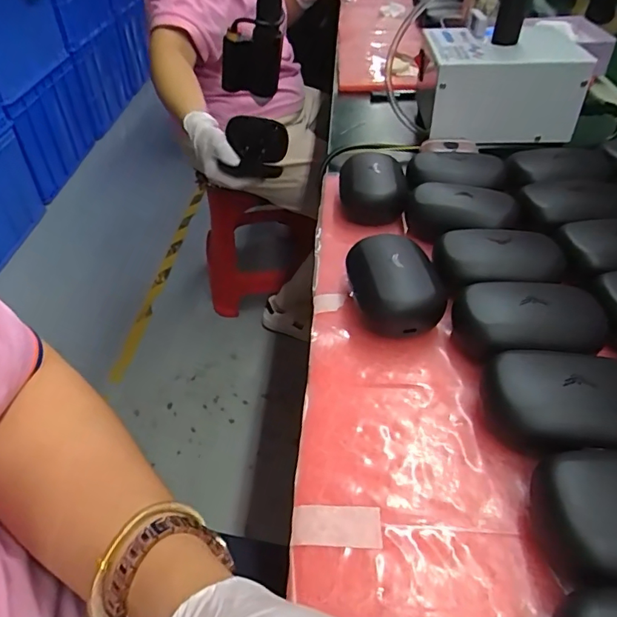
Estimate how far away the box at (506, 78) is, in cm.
53.1
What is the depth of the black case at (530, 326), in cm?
30.2
